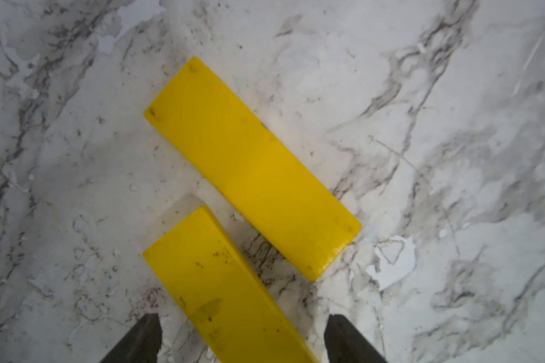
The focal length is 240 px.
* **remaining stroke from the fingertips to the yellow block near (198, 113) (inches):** 1.2
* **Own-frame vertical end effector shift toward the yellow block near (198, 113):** up
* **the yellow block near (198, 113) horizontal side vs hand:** left
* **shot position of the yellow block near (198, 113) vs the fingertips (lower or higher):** higher
